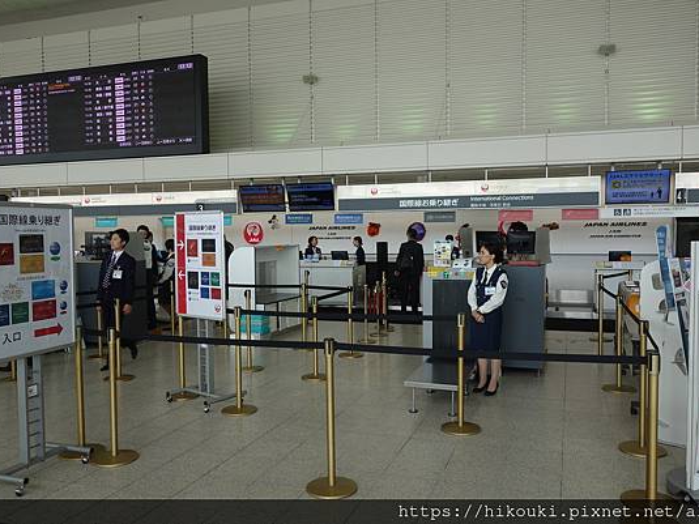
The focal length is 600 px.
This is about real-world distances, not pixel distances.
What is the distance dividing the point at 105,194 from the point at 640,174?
9.19m

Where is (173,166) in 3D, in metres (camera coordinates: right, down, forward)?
(-2.93, -1.59, 9.97)

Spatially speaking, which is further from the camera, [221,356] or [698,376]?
[221,356]

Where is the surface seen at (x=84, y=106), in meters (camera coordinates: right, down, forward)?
(-4.37, -2.56, 9.90)

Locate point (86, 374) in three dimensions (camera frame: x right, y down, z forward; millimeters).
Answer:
(-3292, 1409, 7525)

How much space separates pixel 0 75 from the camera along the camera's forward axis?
484 inches

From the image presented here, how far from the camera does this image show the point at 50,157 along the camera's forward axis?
10129mm

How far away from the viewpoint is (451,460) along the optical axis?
4.49 meters

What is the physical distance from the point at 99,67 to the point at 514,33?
667 cm

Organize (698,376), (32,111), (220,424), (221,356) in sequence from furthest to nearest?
(32,111) > (221,356) > (220,424) > (698,376)

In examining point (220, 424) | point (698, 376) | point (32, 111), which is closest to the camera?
point (698, 376)

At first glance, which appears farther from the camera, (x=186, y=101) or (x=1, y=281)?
(x=186, y=101)

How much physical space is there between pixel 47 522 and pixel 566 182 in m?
7.55

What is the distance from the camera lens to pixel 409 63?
995 cm

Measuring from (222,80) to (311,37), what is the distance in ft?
5.96

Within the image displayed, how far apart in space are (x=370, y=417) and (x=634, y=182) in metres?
5.27

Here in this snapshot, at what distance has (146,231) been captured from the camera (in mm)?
10999

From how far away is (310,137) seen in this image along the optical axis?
10.5m

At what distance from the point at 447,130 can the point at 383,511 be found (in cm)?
728

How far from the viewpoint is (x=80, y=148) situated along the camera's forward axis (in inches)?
392

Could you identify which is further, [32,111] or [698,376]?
[32,111]

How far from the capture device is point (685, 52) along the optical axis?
8756mm

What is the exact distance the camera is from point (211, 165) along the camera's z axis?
9789 millimetres
